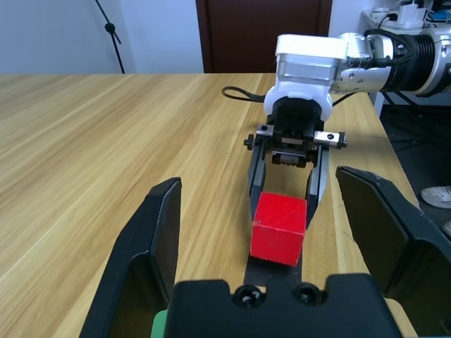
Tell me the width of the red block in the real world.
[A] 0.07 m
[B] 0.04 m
[B]
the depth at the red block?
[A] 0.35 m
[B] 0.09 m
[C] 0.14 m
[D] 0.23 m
[D]
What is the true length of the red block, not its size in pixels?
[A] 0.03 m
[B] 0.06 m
[B]
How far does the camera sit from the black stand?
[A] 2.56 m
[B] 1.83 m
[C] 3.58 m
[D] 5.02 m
[B]
